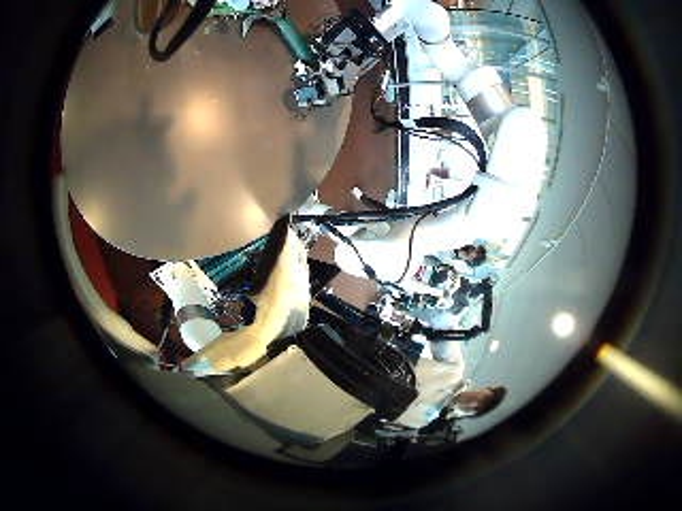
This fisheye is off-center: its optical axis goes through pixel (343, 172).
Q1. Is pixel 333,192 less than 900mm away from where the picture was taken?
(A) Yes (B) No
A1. B

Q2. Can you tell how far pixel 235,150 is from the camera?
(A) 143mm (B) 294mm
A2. B

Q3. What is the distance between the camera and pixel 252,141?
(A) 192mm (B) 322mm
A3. B

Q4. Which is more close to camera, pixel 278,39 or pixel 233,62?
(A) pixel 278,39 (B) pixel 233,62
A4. B

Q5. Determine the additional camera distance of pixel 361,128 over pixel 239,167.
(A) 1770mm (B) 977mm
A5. A

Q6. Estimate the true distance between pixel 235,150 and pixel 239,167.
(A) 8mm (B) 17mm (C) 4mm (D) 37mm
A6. D

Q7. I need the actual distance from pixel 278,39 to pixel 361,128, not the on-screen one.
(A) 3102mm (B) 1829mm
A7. B

